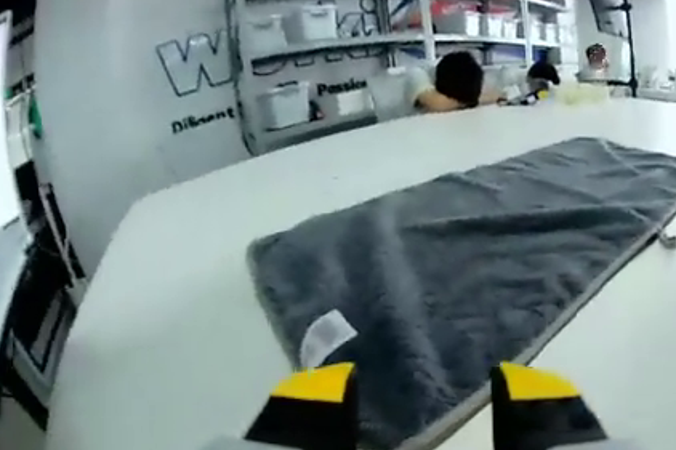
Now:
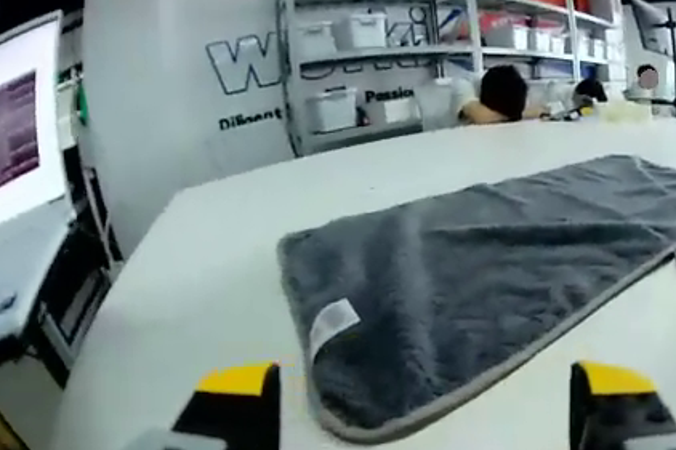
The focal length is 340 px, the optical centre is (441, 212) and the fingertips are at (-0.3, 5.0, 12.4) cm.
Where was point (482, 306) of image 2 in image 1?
[477, 303]
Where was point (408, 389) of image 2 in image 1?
[420, 402]
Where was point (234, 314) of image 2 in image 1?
[211, 333]
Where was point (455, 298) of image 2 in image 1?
[447, 297]
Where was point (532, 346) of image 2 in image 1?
[538, 340]
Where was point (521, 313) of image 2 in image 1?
[519, 306]
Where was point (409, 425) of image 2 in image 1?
[428, 442]
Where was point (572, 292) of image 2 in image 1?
[566, 280]
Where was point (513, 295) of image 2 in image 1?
[507, 288]
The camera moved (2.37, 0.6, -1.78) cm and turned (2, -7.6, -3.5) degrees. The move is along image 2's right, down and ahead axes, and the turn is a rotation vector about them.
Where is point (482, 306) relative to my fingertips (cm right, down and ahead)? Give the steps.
In image 1: (477, 303)
Lens distortion: small
Corrected for the turn = (477, 303) rotated by (-2, 7.6, 3.5) degrees = (518, 322)
Shift in x = 518 - 482 = 36 px
Pixels from centre = 518 - 441 = 77 px
Depth = (focal length · move right - pixels from centre · move ahead) / shift = (340 · 2.37 - 77 · (-1.78)) / 36 = (805.8 - (-137.06)) / 36 = 942.86 / 36 = 26.2 cm
Right of the camera ≈ 3.3 cm
Down from the camera ≈ 7.5 cm
Offset = (right, down, depth) - fingertips = (3.3, 7.5, 26.2) - (-0.3, 5.0, 12.4) = (3.6, 2.5, 13.8) cm
Is that point where the fingertips would close? no
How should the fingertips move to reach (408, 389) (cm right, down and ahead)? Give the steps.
In image 1: (420, 402)
Lens distortion: noticeable, but triangulation still works here
Corrected for the turn = (420, 402) rotated by (-2, 7.6, 3.5) degrees = (453, 417)
Shift in x = 453 - 408 = 45 px
Pixels from centre = 453 - 441 = 12 px
Depth = (focal length · move right - pixels from centre · move ahead) / shift = (340 · 2.37 - 12 · (-1.78)) / 45 = (805.8 - (-21.36)) / 45 = 827.16 / 45 = 18.4 cm
Right of the camera ≈ -2.0 cm
Down from the camera ≈ 10.6 cm
Offset = (right, down, depth) - fingertips = (-2.0, 10.6, 18.4) - (-0.3, 5.0, 12.4) = (-1.7, 5.6, 6.0) cm
Is that point where the fingertips would close? no
